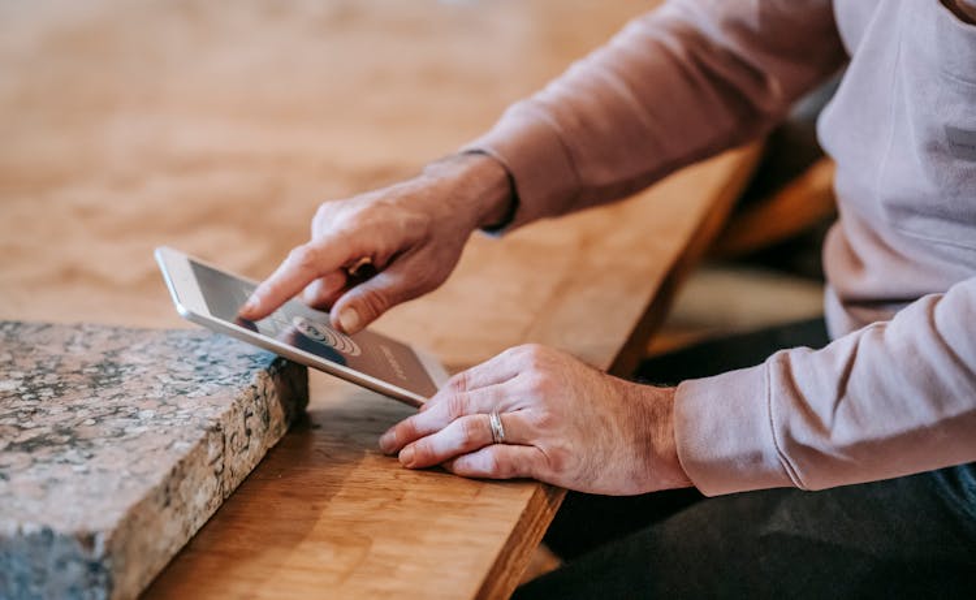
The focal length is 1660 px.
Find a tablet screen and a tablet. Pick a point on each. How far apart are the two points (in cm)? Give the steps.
Tablet screen: pixel (316, 332), depth ≈ 107.5 cm
Tablet: pixel (299, 331), depth ≈ 106.2 cm
Offset in the image plane ≈ 1.0 cm
Depth offset = 107.5 - 106.2 = 1.3 cm
Total distance = √(offset in the image plane² + depth offset²) = √(1.0² + 1.3²) = 1.6 cm
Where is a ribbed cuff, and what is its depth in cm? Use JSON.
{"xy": [728, 434], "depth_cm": 99.5}
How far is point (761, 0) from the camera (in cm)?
127.1
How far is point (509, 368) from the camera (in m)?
1.028
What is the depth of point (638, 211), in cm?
147.2
